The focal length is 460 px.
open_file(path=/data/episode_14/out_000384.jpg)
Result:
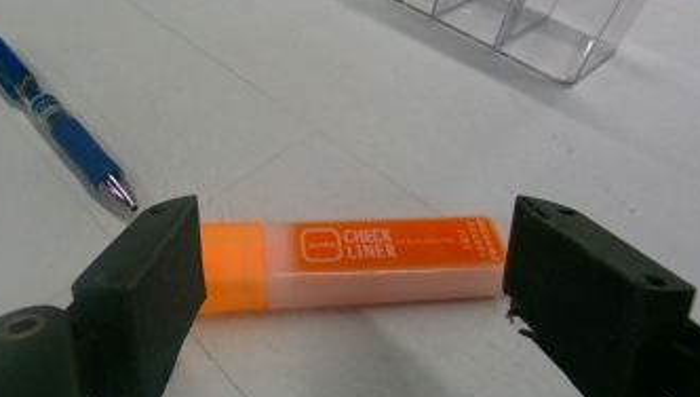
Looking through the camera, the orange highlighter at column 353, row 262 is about 5 inches away.
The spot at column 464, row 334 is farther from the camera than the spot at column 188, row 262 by 2 inches.
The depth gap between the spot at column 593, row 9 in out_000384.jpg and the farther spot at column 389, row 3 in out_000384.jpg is 3 inches.
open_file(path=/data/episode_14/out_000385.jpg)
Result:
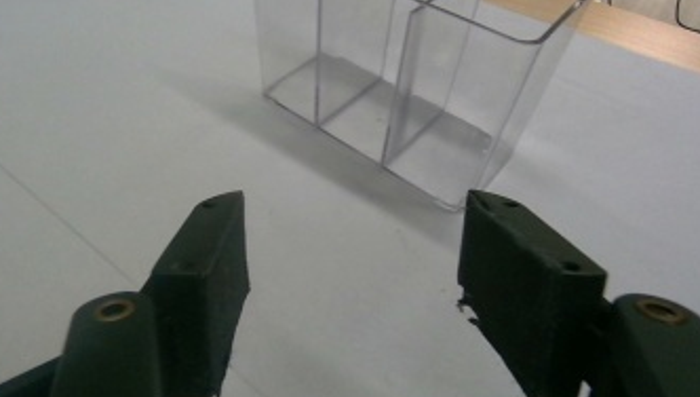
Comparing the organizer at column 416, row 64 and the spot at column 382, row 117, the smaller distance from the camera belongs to the organizer at column 416, row 64.
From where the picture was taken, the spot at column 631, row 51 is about 12 inches away.
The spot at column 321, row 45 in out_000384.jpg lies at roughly 10 inches from the camera.
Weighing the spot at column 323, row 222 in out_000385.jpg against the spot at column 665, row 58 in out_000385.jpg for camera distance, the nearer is the spot at column 323, row 222 in out_000385.jpg.
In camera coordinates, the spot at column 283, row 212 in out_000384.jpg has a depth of 7 inches.
